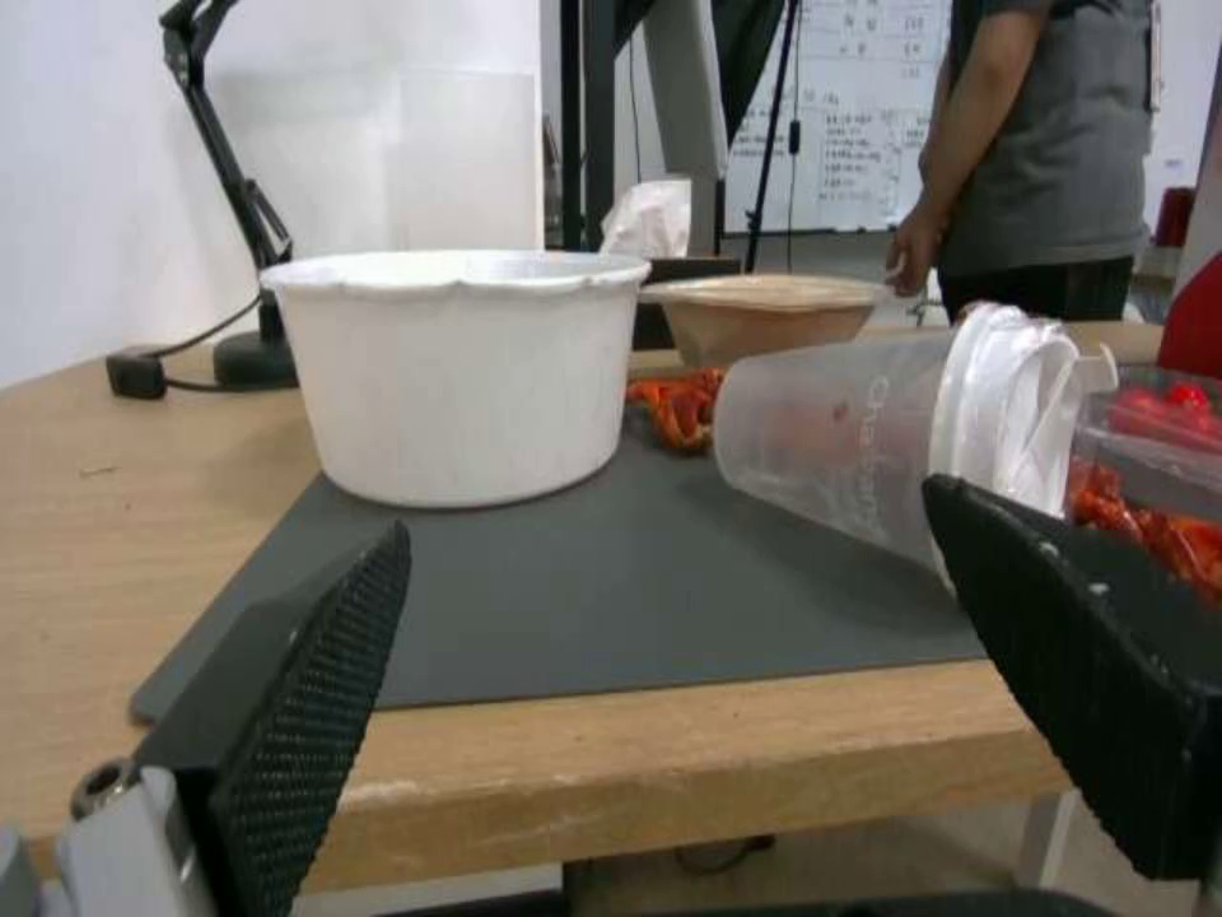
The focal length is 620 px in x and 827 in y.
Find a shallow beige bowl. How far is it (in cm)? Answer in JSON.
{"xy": [723, 320], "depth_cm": 48.5}
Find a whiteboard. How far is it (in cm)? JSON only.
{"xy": [867, 52], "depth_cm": 227.7}
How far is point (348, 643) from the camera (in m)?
0.096
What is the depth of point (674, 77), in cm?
133.4
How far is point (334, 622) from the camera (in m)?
0.092
